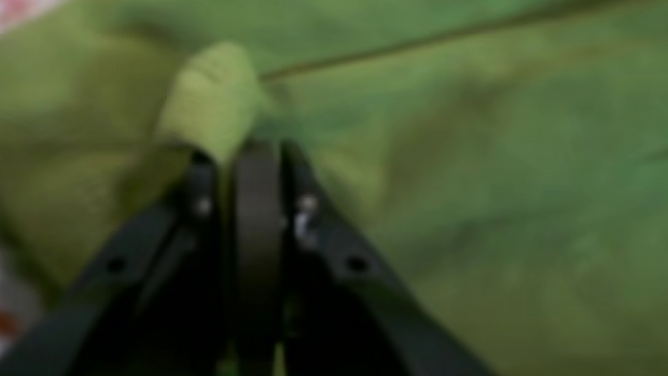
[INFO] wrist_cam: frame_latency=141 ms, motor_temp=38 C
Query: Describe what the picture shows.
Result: A blurry close-up shows a black gripper at the bottom pinching a raised fold of green fabric, with a bit of white and reddish patterned material at the left edge.
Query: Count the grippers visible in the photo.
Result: There is one gripper visible.
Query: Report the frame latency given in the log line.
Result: 141 ms
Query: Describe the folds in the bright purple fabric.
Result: The fabric is green rather than purple, with a long crease running across its upper part.
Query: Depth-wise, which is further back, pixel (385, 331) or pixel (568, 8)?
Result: Pixel (568, 8).
